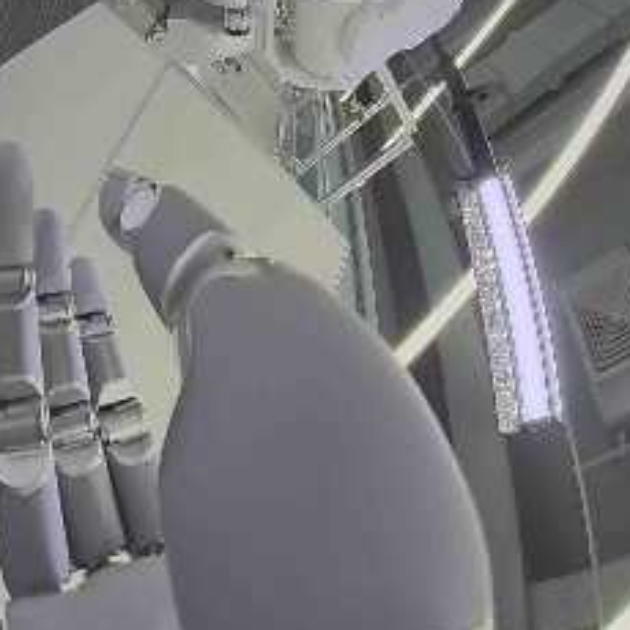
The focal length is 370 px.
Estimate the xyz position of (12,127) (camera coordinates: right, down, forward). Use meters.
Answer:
(-0.957, -0.532, 0.885)

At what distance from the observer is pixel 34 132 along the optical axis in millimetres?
944

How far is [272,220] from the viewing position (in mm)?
1653

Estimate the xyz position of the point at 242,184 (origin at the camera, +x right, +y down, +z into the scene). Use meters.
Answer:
(-0.296, -0.449, 1.540)

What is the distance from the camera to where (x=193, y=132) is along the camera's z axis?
137.7 centimetres

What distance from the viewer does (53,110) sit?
0.987m

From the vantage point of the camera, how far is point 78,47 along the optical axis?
1037 mm

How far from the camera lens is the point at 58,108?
1.001m

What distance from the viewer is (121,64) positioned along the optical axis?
1161 mm

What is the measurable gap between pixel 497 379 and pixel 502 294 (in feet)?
0.387

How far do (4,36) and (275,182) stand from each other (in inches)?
54.68

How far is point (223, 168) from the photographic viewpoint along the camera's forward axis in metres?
1.476

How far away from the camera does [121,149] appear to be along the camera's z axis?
3.881 feet

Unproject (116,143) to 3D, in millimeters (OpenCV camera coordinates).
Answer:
(-693, -519, 1164)

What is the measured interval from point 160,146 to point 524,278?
1246mm
